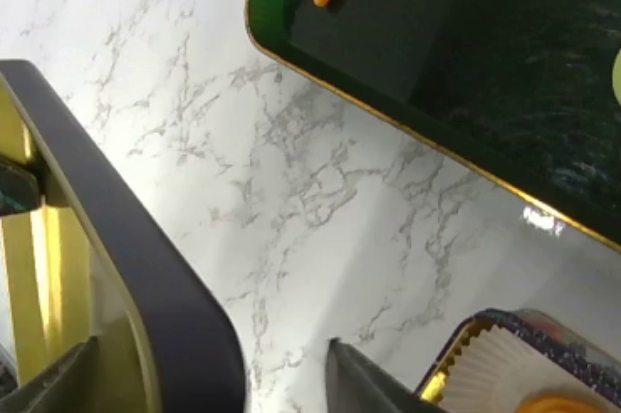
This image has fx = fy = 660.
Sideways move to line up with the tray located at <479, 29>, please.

The left/right gap between the gripper fingers and the tray located at <479, 29> measures 12.1 centimeters right.

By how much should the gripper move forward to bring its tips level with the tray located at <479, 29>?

Only counting the approach direction, the tray located at <479, 29> is forward of the fingertip plane by 19.3 centimeters.

